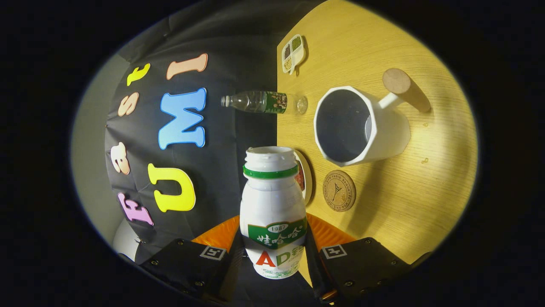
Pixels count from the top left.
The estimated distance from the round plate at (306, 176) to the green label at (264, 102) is 226 millimetres.
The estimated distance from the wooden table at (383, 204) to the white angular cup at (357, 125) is 139 millimetres.
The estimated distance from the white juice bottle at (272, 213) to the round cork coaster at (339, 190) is 200 millimetres.
